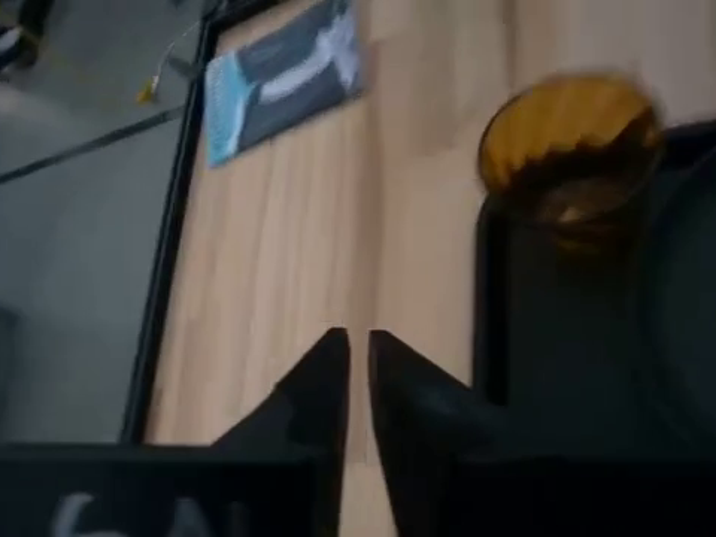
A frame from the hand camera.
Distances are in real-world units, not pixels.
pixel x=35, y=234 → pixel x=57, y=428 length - 3.9 feet
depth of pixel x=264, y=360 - 1.5 feet
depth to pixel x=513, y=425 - 0.2 feet
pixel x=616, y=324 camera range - 1.1 feet
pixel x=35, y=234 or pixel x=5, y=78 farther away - Pixel x=5, y=78
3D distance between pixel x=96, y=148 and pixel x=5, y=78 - 5.9 feet
